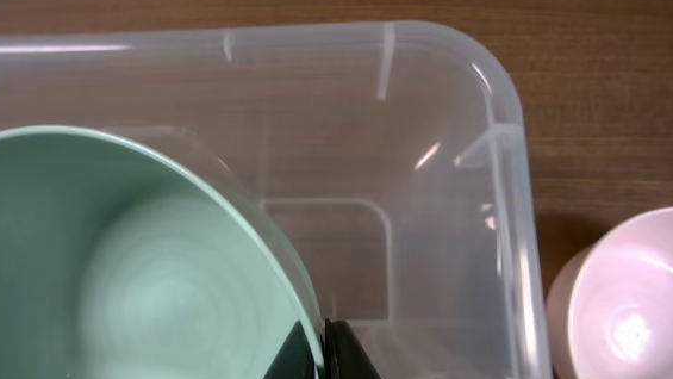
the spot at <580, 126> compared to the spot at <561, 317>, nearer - The spot at <561, 317>.
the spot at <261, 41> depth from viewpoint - 103 mm.
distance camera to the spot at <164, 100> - 139 mm.
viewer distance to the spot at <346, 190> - 230 mm.
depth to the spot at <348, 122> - 154 mm.
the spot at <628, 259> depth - 212 mm.
